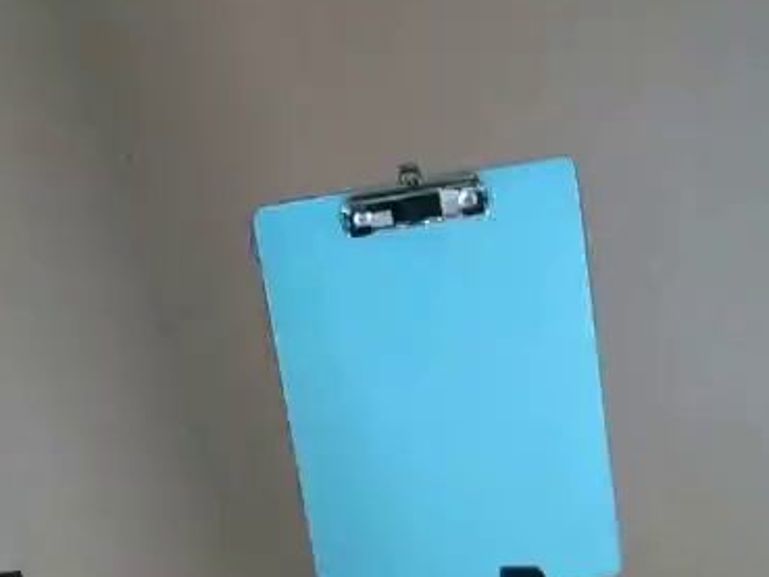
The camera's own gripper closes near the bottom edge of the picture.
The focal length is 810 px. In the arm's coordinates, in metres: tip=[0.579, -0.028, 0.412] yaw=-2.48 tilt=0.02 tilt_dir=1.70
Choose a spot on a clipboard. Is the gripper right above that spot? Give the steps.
Clipboard: pixel (430, 309)
Going straight down, the gripper lands at: (310, 293)
Error right in the picture ≈ 0.083 m
Error up in the picture ≈ -0.012 m
Picture right, in the arm's axes = (cos(yaw), sin(yaw)) = (cos(-2.48), sin(-2.48)) = (-0.789, -0.614)
Picture up, in the arm's axes = (-sin(yaw), cos(yaw)) = (0.614, -0.789)
Move = error right · picture right + error up · picture up = 0.083 · (-0.789, -0.614) + (-0.012) · (0.614, -0.789) = (-0.073, -0.041) m
Target = tip + move = (0.579, -0.028) + (-0.073, -0.041) = (0.506, -0.069) m
Length of the move = √((-0.073)² + (-0.041)²) = 0.084 m
Lined up (within 0.02 m)? 0.084 ≥ 0.02, so no
